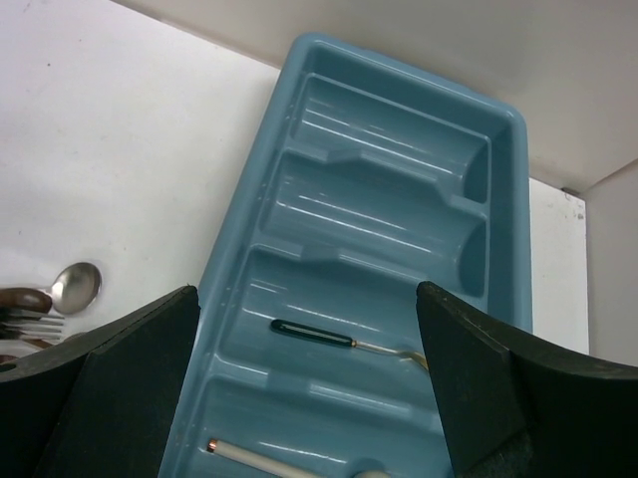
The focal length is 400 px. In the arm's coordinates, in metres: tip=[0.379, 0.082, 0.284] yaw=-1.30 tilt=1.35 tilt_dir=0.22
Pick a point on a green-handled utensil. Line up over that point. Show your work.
Green-handled utensil: at (300, 331)
Going straight down, the gripper lands at: (256, 374)
Error right in the image ≈ 0.044 m
Error up in the image ≈ 0.049 m
Image right, in the arm's axes = (cos(yaw), sin(yaw)) = (cos(-1.30), sin(-1.30)) = (0.267, -0.964)
Image up, in the arm's axes = (-sin(yaw), cos(yaw)) = (0.964, 0.267)
Move = error right × image right + error up × image up = 0.044 × (0.267, -0.964) + 0.049 × (0.964, 0.267) = (0.059, -0.029) m
Target = tip + move = (0.379, 0.082) + (0.059, -0.029) = (0.438, 0.053) m
Distance to move = √(0.059² + (-0.029)²) = 0.066 m
Lined up already (within 0.02 m)? 0.066 ≥ 0.02, so no
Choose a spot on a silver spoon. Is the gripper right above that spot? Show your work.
Silver spoon: at (76, 286)
Going straight down, the gripper lands at: (256, 374)
Error right in the image ≈ -0.170 m
Error up in the image ≈ 0.080 m
Image right, in the arm's axes = (cos(yaw), sin(yaw)) = (cos(-1.30), sin(-1.30)) = (0.267, -0.964)
Image up, in the arm's axes = (-sin(yaw), cos(yaw)) = (0.964, 0.267)
Move = error right × image right + error up × image up = -0.170 × (0.267, -0.964) + 0.080 × (0.964, 0.267) = (0.032, 0.185) m
Target = tip + move = (0.379, 0.082) + (0.032, 0.185) = (0.411, 0.267) m
Distance to move = √(0.032² + 0.185²) = 0.188 m
Lined up (within 0.02 m)? 0.188 ≥ 0.02, so no
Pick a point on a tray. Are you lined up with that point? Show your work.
Tray: at (384, 183)
Going straight down, the gripper lands at: (256, 374)
Error right in the image ≈ 0.127 m
Error up in the image ≈ 0.207 m
Image right, in the arm's axes = (cos(yaw), sin(yaw)) = (cos(-1.30), sin(-1.30)) = (0.267, -0.964)
Image up, in the arm's axes = (-sin(yaw), cos(yaw)) = (0.964, 0.267)
Move = error right × image right + error up × image up = 0.127 × (0.267, -0.964) + 0.207 × (0.964, 0.267) = (0.233, -0.067) m
Target = tip + move = (0.379, 0.082) + (0.233, -0.067) = (0.612, 0.015) m
Distance to move = √(0.233² + (-0.067)²) = 0.242 m
Lined up (within 0.02 m)? 0.242 ≥ 0.02, so no
